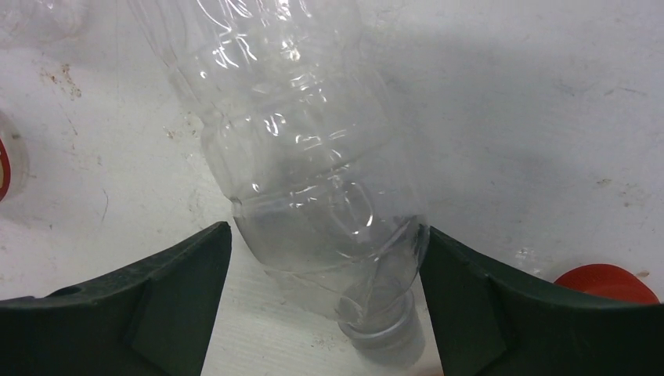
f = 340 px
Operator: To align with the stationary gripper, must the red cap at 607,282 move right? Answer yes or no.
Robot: No
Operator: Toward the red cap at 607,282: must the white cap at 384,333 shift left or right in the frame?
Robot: right
